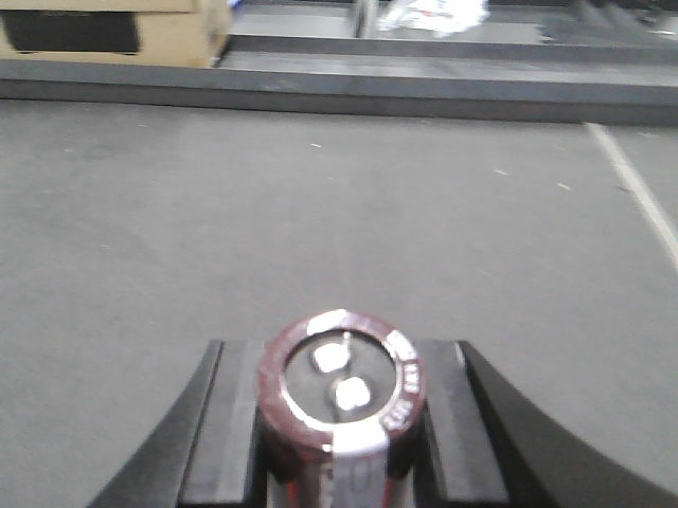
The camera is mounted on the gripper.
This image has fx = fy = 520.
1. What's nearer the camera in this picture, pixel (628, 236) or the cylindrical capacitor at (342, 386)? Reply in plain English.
The cylindrical capacitor at (342, 386) is in front.
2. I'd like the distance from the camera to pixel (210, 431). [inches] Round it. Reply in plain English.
Maybe 3 in.
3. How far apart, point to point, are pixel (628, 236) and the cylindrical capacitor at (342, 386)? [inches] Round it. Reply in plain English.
roughly 29 in
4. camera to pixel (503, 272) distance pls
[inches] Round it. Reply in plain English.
It's roughly 26 in from the lens.
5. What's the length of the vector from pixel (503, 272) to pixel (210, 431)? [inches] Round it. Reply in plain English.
The distance is about 24 in.
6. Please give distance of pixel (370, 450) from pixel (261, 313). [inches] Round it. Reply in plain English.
It's about 20 in.
